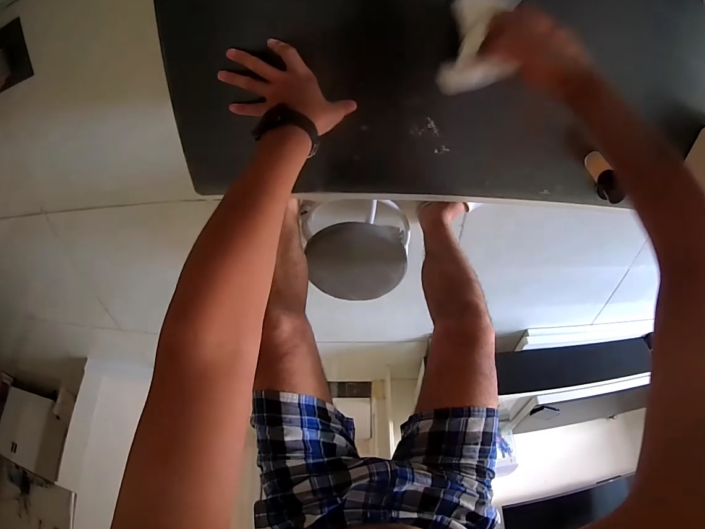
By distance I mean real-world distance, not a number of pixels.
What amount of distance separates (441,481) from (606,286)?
1331mm

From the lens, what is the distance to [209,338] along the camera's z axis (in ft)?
0.893

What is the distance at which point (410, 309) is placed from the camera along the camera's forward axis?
1573 millimetres

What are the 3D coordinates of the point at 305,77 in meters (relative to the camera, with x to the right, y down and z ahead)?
(-0.062, -0.233, 0.434)

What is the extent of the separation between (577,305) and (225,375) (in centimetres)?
161.1

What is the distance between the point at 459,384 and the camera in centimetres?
60.1

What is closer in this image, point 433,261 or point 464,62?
point 464,62

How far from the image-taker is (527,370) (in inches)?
61.79

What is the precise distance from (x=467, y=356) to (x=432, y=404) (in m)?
0.104

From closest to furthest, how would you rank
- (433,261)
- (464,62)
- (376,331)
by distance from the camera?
(464,62), (433,261), (376,331)

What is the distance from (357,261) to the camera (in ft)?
3.197

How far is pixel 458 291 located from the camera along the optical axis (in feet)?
2.410

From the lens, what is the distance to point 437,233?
943 millimetres

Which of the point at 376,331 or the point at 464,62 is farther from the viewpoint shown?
the point at 376,331

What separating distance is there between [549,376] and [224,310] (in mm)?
1675

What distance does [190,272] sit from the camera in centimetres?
29.9

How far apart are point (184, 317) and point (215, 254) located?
59mm

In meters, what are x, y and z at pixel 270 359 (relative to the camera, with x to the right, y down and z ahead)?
(-0.135, 0.154, 0.597)

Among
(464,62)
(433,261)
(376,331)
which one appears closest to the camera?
(464,62)

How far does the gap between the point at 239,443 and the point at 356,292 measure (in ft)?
2.680

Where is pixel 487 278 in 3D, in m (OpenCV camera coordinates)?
(0.553, 0.059, 1.495)

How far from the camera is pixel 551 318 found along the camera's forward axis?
1502 millimetres
